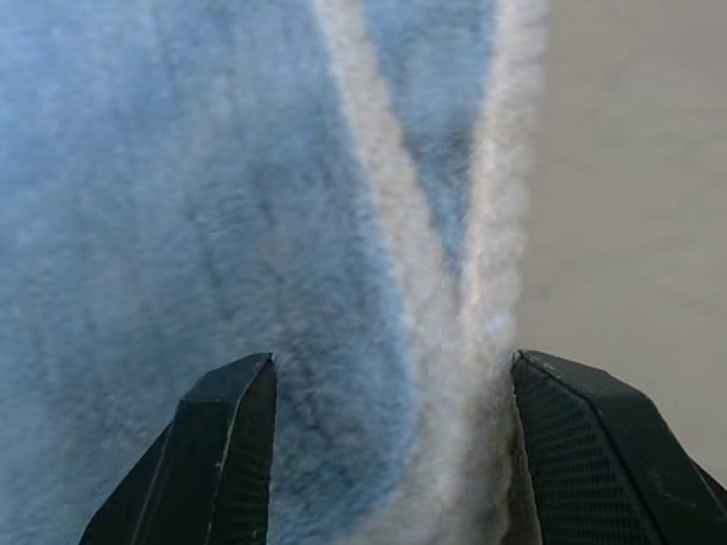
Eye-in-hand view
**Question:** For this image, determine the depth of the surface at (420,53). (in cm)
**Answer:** roughly 11.5 cm

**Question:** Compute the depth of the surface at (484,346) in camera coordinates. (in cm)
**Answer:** roughly 10.4 cm

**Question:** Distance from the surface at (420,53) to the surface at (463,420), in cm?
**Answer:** roughly 6.1 cm

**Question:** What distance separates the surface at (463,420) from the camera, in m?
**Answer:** roughly 0.098 m

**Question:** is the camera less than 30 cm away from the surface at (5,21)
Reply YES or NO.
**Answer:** YES

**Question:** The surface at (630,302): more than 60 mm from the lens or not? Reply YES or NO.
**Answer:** YES

